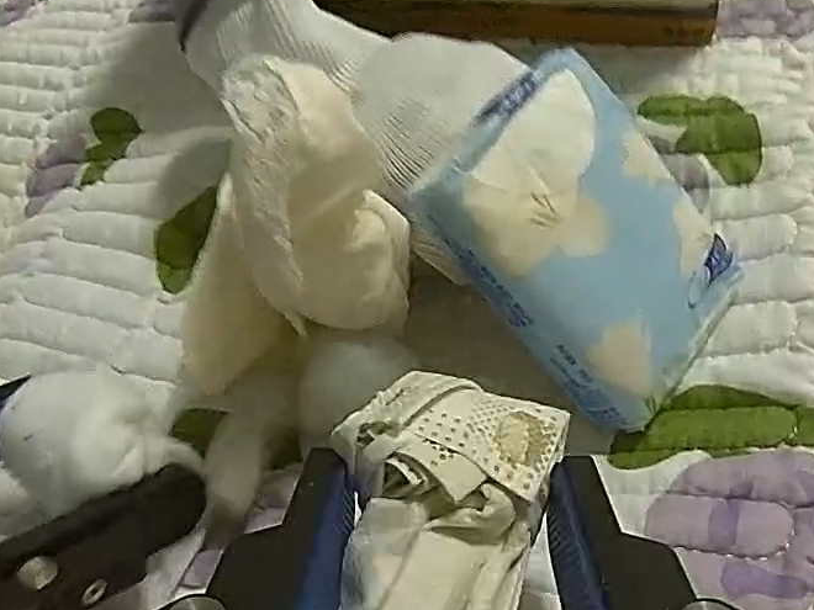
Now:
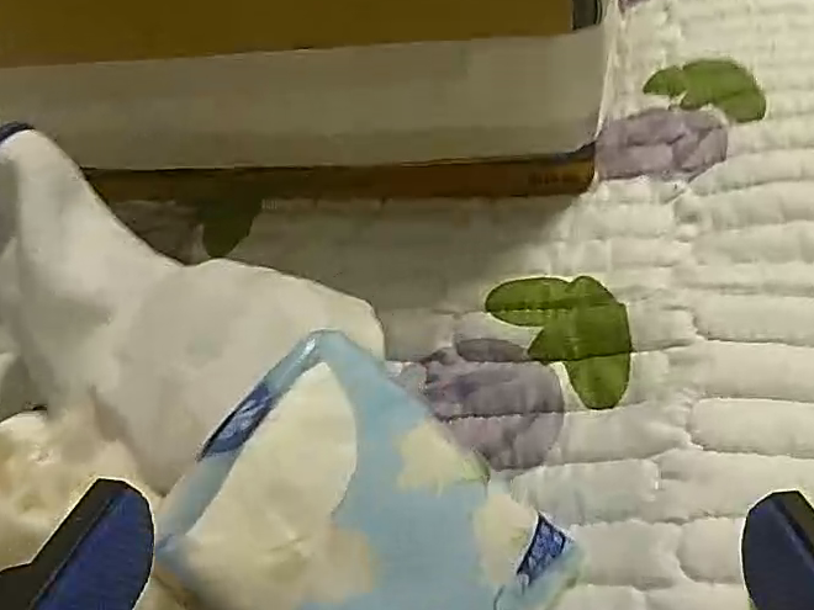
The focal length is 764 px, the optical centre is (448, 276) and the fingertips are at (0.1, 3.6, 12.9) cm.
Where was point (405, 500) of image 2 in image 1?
[628, 183]
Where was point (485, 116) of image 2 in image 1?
out of view
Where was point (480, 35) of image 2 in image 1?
out of view
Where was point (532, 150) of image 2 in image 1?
[669, 2]
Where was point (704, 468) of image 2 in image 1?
out of view
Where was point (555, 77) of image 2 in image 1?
out of view
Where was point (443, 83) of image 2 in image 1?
out of view
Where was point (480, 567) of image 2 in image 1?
[679, 251]
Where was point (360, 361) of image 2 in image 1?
[593, 76]
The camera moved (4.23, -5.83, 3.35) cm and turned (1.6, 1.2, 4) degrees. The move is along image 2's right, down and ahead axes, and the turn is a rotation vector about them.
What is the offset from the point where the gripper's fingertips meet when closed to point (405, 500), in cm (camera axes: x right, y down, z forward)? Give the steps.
Same point in image 1: (628, 183)
Lens distortion: small
Without the rotation = (628, 183) rotated by (-1.6, -1.2, -4) degrees = (605, 193)
Parallax in y = 193 - 500 = -307 px
Pixels from centre = 193 - 276 = -83 px
Depth = (focal length × move down - pixels from centre × move ahead) / parallax = (764 × (-5.83) - (-83) × 3.35) / (-307) = (-4454.12 - (-278.05)) / (-307) = -4176.07 / (-307) = 13.6 cm
Right of the camera = (x - centre x) × depth / focal length = (405 - 448) × 13.6 / 764 = -0.8 cm
Down from the camera = (y - centre y) × depth / focal length = (500 - 276) × 13.6 / 764 = 4.0 cm
From the fingertips = (right, down, depth) - fingertips = (-0.8, 4.0, 13.6) - (0.1, 3.6, 12.9) = (-0.9, 0.4, 0.7) cm
Between the fingers? maybe
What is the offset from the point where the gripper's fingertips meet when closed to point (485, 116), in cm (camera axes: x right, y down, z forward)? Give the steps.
Same point in image 1: out of view, so can't triangulate
Estimated depth ≈ 21.1 cm
Right of the camera = (x - centre x) × depth / focal length = (485 - 448) × 21.1 / 764 = 1.0 cm
Down from the camera = (y - centre y) × depth / focal length = (116 - 276) × 21.1 / 764 = -4.4 cm
From the fingertips = (right, down, depth) - fingertips = (1.0, -4.4, 21.1) - (0.1, 3.6, 12.9) = (0.9, -8.0, 8.2) cm
Between the fingers? no
